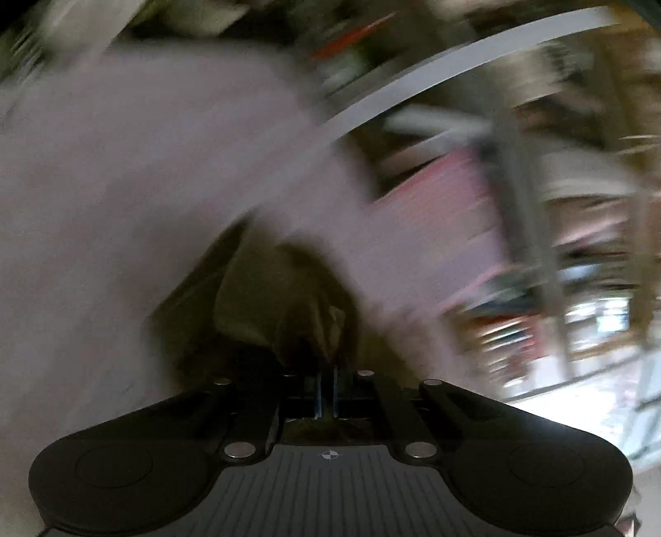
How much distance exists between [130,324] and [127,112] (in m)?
0.172

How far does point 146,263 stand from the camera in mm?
177

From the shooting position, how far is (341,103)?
53.4 centimetres

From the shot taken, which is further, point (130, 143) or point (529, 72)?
point (529, 72)

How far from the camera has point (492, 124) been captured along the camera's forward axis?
524 millimetres

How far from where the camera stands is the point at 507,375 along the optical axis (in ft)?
2.685

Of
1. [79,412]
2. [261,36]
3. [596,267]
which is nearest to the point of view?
[79,412]

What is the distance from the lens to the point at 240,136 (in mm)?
297

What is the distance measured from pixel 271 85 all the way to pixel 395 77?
21.8 centimetres

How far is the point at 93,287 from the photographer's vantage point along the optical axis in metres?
0.142

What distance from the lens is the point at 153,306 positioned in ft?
0.570

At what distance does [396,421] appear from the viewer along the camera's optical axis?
0.071 metres

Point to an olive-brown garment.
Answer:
[285, 297]

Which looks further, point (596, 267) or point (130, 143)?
point (596, 267)

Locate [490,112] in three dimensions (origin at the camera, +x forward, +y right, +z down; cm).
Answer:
(51.0, 33.2, -36.1)

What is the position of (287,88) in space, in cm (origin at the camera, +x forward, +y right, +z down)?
(43.2, -7.1, -32.3)

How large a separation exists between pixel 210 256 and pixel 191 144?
112 millimetres

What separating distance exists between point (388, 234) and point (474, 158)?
253 mm
